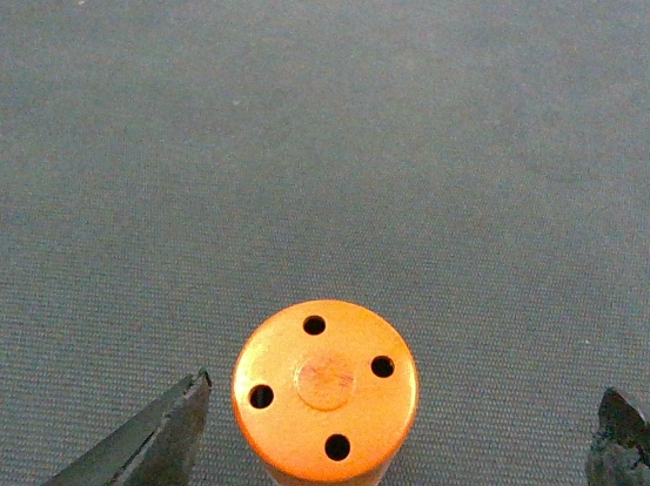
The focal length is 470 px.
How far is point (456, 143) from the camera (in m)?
0.29
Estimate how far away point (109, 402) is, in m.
0.19
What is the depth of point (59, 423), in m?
0.18
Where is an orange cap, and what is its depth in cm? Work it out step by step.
Location: (326, 379)
Endpoints: (254, 450), (408, 350)
Size in pixels = sqrt((408 - 254)**2 + (450 - 350)**2) = 184 px
True size ~ 4.3 cm
Distance = focal length * true size / size in pixels = 470 * 4.3 / 184 = 11.0 cm
